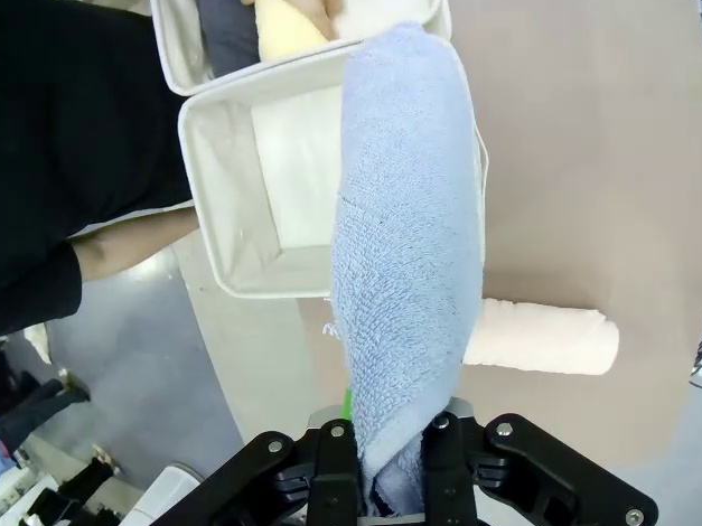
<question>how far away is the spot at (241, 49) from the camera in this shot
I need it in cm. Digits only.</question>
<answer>40.2</answer>
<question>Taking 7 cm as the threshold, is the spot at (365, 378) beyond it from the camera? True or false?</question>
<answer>true</answer>
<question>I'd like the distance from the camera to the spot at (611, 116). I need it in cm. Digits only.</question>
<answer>37.3</answer>
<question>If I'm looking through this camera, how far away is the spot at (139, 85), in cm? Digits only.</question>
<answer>44.6</answer>
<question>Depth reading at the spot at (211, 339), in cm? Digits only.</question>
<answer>187.2</answer>
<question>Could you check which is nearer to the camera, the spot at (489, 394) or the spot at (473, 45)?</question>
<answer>spot at (473, 45)</answer>
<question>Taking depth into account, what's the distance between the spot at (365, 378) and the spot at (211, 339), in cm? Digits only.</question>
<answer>192.2</answer>
